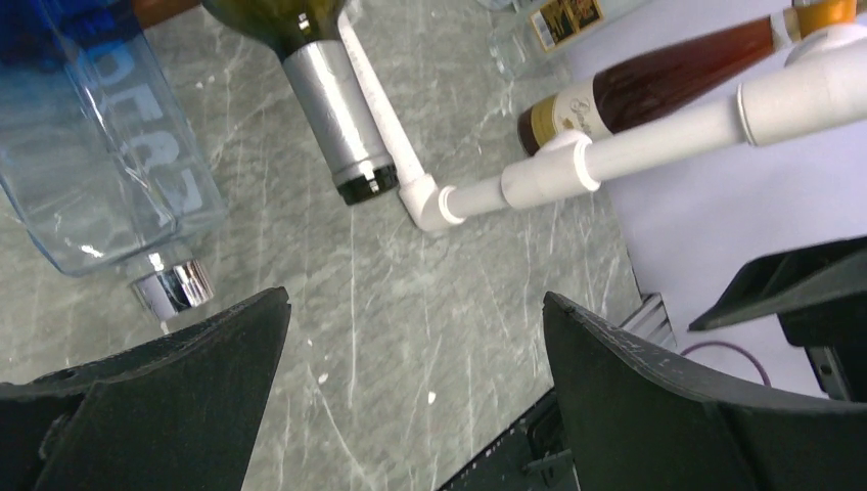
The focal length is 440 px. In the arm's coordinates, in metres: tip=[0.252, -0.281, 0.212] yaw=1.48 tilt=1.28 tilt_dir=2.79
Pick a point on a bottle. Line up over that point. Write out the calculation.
Bottle: at (654, 82)
Where the gripper would land: (229, 337)
Gap right in the picture ≈ 0.304 m
Gap up in the picture ≈ 0.252 m
Picture right, in the arm's axes = (cos(yaw), sin(yaw)) = (cos(1.48), sin(1.48)) = (0.091, 0.996)
Picture up, in the arm's axes = (-sin(yaw), cos(yaw)) = (-0.996, 0.091)
Move = gap right × picture right + gap up × picture up = 0.304 × (0.091, 0.996) + 0.252 × (-0.996, 0.091) = (-0.223, 0.326) m
Goal = tip + move = (0.252, -0.281) + (-0.223, 0.326) = (0.029, 0.045) m
Distance to move = √((-0.223)² + 0.326²) = 0.395 m
Lined up before the move (within 0.02 m)? 0.395 ≥ 0.02, so no
